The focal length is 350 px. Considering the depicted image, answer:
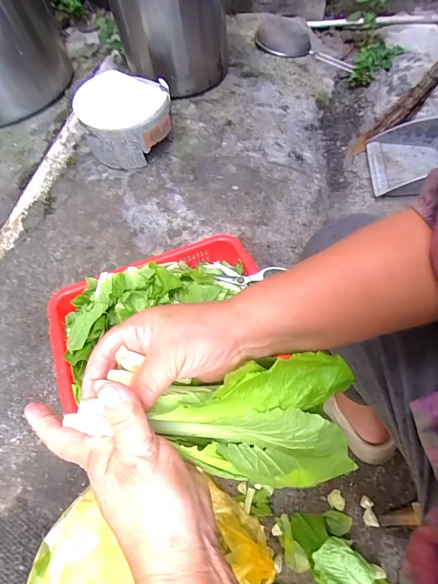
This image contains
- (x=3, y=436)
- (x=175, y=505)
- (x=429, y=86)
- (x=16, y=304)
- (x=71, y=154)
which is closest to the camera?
(x=175, y=505)

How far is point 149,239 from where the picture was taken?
985mm

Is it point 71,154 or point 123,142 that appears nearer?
point 123,142

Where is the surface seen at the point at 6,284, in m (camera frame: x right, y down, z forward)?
(-0.568, -0.021, 0.925)

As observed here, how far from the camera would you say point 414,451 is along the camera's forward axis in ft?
1.108

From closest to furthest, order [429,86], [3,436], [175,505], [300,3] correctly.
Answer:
1. [175,505]
2. [3,436]
3. [429,86]
4. [300,3]

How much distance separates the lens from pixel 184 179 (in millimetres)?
1128

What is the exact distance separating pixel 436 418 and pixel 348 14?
7.052ft

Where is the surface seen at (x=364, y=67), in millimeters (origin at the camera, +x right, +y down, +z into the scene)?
(623, -963, 1482)

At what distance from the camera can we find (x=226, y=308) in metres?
0.249

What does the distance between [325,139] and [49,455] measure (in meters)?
1.327

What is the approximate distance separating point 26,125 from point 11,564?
147.1 cm

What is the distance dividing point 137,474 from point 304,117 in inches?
58.22

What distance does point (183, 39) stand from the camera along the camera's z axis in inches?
47.41

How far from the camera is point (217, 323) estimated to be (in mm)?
240

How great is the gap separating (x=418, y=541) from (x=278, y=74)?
1636 millimetres

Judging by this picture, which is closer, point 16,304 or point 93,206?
point 16,304

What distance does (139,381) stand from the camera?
0.232 metres

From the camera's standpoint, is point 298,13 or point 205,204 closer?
point 205,204

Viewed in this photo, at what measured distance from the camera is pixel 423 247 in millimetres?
252

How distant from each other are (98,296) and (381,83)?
4.850ft

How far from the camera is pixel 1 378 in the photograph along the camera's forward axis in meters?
0.782

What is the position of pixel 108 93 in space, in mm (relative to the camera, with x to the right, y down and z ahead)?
(-348, -624, 1087)
